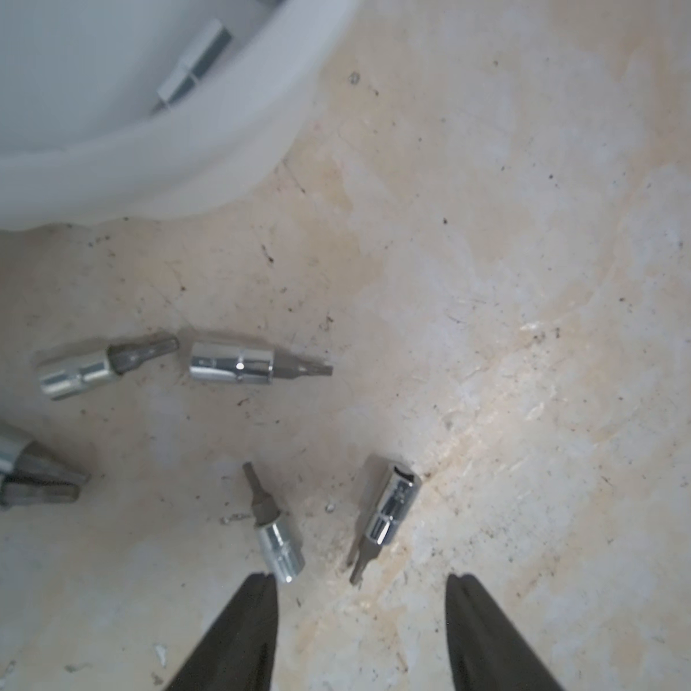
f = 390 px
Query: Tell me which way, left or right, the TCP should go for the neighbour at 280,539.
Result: left
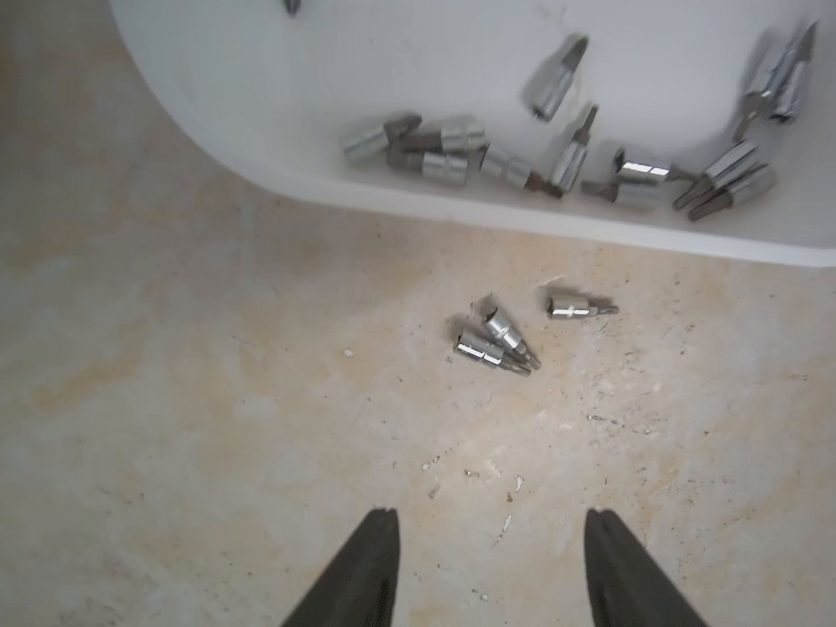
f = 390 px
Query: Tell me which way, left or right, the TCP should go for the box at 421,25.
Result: left
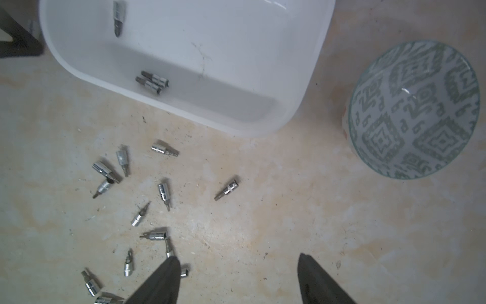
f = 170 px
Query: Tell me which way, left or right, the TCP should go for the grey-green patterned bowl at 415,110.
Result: right
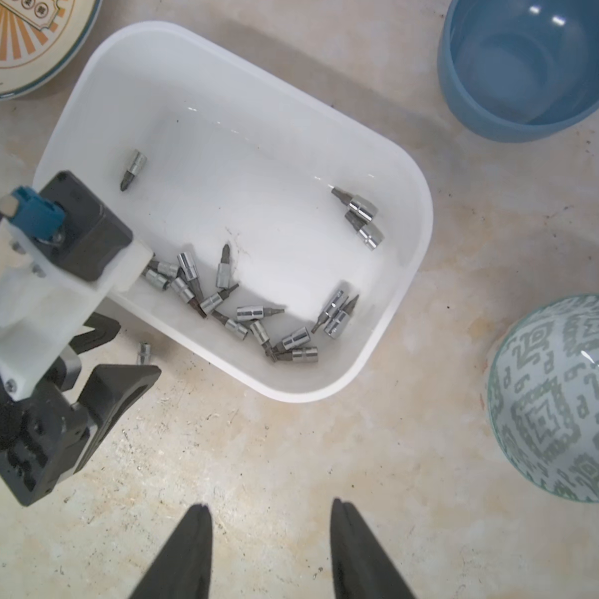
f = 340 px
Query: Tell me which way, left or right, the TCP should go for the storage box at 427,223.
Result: right
